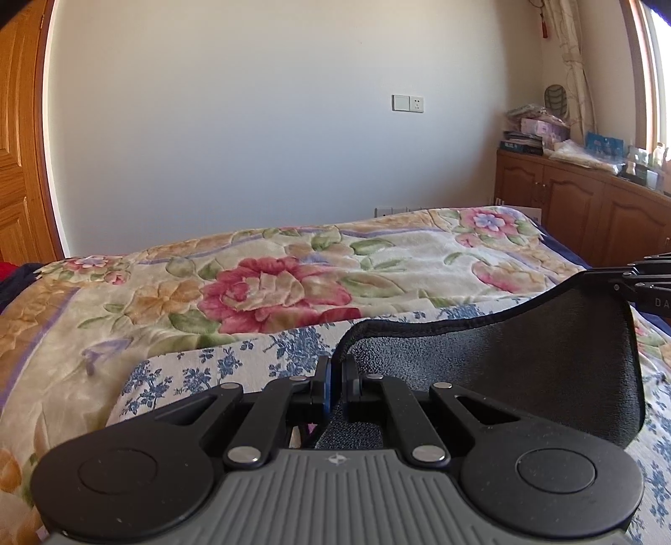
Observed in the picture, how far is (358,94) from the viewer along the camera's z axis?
4.206 feet

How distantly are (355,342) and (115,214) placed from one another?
5.427 ft

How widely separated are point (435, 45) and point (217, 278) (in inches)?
62.48

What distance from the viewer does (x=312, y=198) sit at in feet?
4.856

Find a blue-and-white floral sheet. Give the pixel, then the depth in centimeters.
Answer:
(201,369), 33.3 centimeters

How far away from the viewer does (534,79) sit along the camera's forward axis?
1325mm

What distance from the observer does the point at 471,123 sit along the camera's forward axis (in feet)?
4.703

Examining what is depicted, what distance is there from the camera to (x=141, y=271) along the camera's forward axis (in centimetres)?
60.4

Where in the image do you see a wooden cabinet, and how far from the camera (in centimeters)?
(587,201), 98.7 centimeters

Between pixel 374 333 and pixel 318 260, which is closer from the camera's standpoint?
pixel 374 333

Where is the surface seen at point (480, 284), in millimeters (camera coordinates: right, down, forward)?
(261, -11, 532)

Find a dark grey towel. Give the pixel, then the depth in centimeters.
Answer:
[545,360], 20.0 centimeters

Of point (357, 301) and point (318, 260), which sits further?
point (318, 260)

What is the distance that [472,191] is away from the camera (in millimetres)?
1620

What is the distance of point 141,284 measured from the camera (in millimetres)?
558

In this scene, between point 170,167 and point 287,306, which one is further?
point 170,167

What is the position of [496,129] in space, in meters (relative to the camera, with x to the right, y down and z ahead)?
(0.912, -0.928, 1.465)

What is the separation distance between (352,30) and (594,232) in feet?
4.722

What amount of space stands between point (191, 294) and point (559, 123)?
180.3 cm

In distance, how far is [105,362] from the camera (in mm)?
346

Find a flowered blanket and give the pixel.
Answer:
(273, 289)
